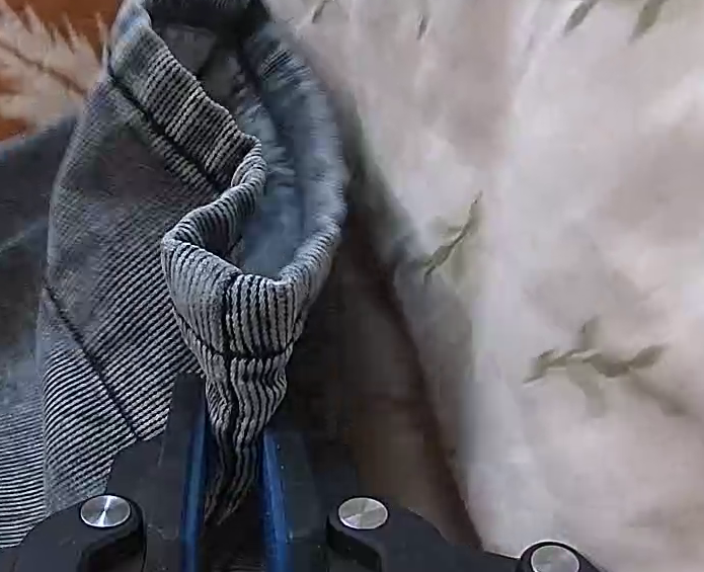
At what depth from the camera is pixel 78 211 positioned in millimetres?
132

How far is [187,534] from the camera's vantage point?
2.86 inches

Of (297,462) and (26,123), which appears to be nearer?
(297,462)

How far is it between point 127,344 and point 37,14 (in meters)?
0.187

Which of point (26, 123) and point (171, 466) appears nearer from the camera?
point (171, 466)

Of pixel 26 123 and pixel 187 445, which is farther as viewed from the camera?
pixel 26 123

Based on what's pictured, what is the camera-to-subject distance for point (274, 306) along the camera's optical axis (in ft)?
0.322

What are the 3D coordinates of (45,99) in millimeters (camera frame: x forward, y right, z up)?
(214, -118, 73)

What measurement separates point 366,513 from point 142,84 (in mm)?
103

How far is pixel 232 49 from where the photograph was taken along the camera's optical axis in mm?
147

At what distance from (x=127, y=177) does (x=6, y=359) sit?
0.063 meters

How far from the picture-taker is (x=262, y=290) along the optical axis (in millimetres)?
97

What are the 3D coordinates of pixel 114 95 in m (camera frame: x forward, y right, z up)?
(0.130, -0.053, 0.044)

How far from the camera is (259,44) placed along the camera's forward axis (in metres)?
0.145

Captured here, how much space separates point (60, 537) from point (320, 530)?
3.3 cm

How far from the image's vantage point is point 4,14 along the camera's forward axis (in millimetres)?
222

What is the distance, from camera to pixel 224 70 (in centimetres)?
14.7
